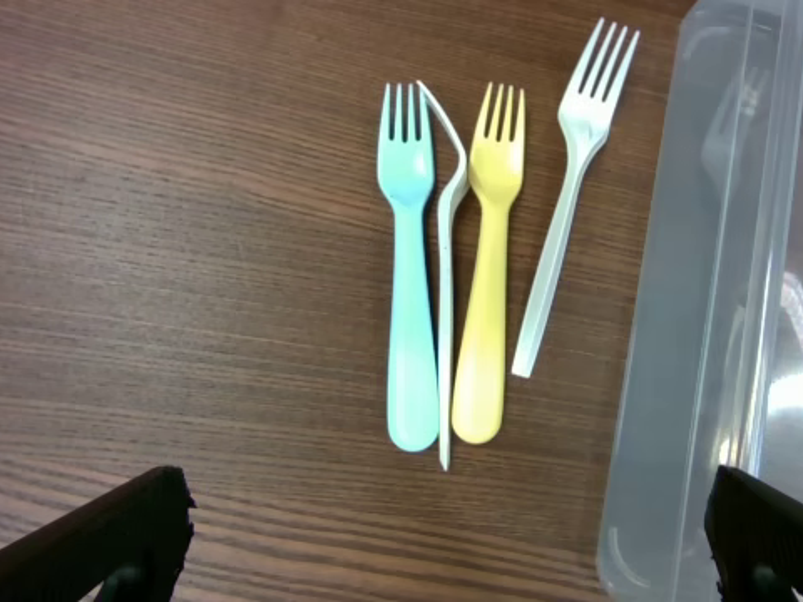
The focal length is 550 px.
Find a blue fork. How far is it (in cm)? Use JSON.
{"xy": [407, 156], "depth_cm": 24.0}
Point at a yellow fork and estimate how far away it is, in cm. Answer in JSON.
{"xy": [496, 158], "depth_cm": 24.9}
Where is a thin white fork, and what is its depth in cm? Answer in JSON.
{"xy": [589, 101], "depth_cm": 26.0}
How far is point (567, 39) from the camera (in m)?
0.268
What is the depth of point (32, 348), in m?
0.214
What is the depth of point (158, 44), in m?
0.236
